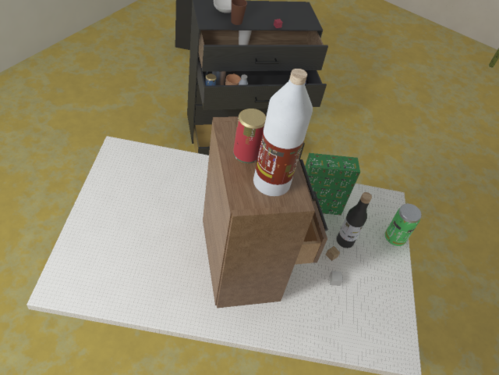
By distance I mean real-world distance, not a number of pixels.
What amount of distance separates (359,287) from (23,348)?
1485 mm

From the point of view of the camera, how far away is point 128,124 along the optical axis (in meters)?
3.076

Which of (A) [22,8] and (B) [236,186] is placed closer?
(B) [236,186]

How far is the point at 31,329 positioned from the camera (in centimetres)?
218.2

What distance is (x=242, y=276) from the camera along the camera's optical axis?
1.299 metres

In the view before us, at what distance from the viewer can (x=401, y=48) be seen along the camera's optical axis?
404.7 centimetres

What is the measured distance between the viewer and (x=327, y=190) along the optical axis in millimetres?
1596

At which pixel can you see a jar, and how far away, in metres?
(403, 224), 1.555 metres

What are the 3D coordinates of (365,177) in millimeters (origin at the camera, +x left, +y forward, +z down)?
(-709, 3048, -60)

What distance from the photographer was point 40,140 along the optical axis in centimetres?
290.0

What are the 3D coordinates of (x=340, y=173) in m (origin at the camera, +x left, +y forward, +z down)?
(-0.280, 1.536, -0.042)

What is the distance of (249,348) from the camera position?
136.9 cm

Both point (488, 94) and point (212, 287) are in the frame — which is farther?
point (488, 94)

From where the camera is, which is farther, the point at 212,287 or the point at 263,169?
the point at 212,287

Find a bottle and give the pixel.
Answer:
(354, 222)

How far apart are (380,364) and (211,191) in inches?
26.20

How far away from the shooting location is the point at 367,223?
1.688 metres

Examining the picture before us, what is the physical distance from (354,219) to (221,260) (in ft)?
1.541

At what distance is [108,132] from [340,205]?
182.3 centimetres
